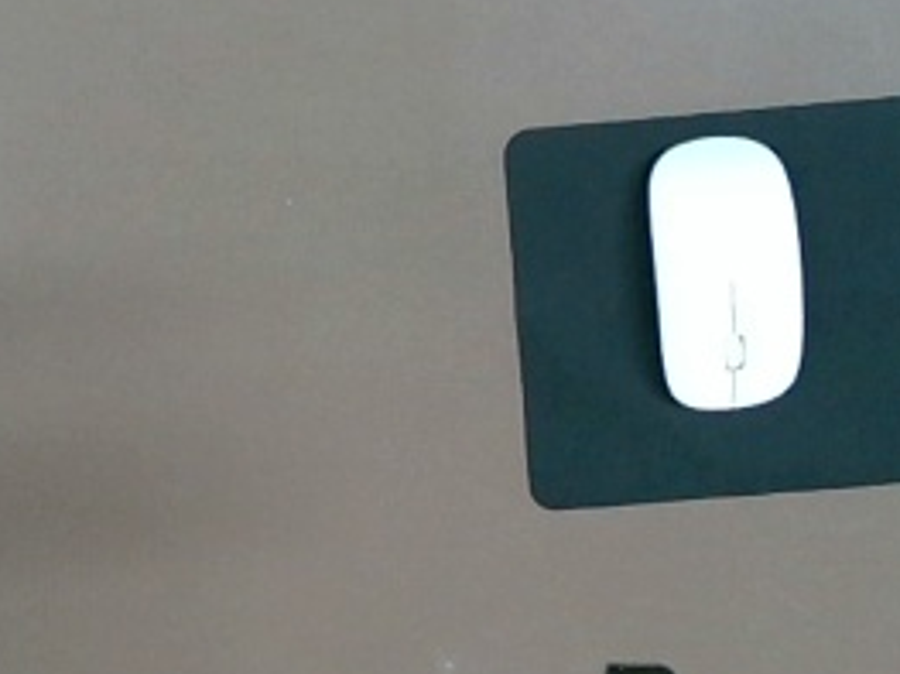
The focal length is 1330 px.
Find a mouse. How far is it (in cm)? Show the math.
Position in the image: (720, 278)
Opposite edges: (717, 137), (736, 410)
Size in the image = sqrt((736 - 717)^2 + (410 - 137)^2) = 274 px
Physical size ≈ 11.3 cm
Distance = focal length * physical size / size in the image = 1330 * 11.3 / 274 = 54.9 cm
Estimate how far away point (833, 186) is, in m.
0.545
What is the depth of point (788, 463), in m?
0.558
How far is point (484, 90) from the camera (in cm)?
54.6
